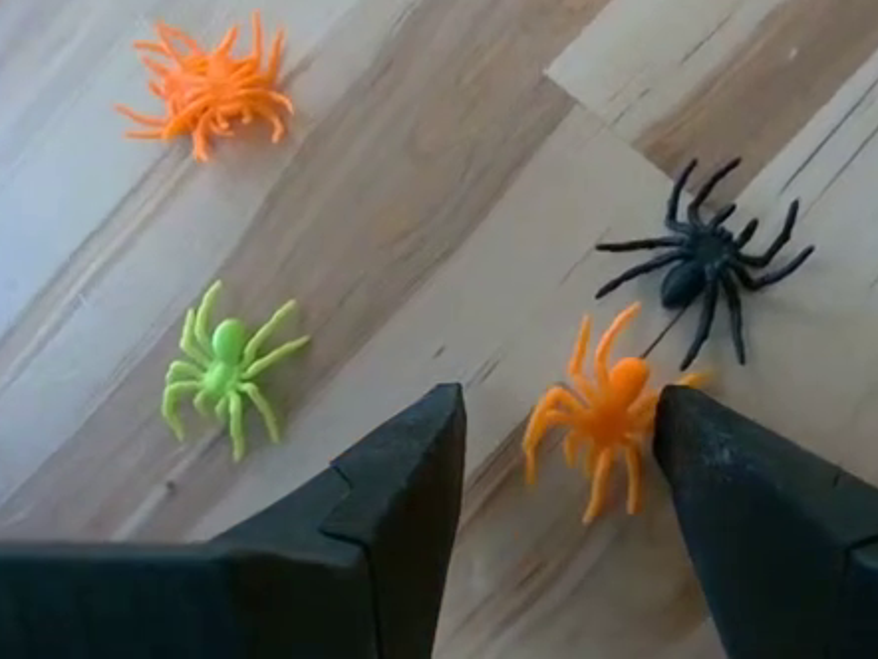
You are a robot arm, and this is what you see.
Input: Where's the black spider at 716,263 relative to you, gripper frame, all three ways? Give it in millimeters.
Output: 23 mm right, then 26 mm up, then 7 mm forward
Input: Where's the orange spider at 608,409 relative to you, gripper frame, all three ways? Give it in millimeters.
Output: 5 mm right, then 2 mm up, then 1 mm back
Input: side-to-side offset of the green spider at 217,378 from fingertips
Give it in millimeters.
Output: 70 mm left
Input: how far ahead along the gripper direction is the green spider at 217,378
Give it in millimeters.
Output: 19 mm
